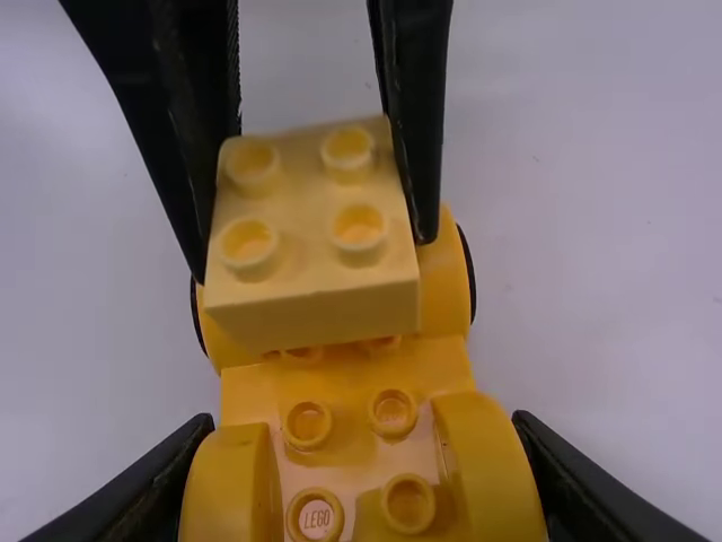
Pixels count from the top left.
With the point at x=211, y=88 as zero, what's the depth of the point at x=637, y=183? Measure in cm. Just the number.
5.3
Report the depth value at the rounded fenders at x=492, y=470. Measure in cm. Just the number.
6.8
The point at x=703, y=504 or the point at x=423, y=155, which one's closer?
point at x=423, y=155
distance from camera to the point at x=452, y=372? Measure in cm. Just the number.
8.5
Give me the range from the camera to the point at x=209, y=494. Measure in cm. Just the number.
6.7
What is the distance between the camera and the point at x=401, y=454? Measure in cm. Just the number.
7.8
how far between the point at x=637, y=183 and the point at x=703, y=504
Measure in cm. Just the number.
9.2
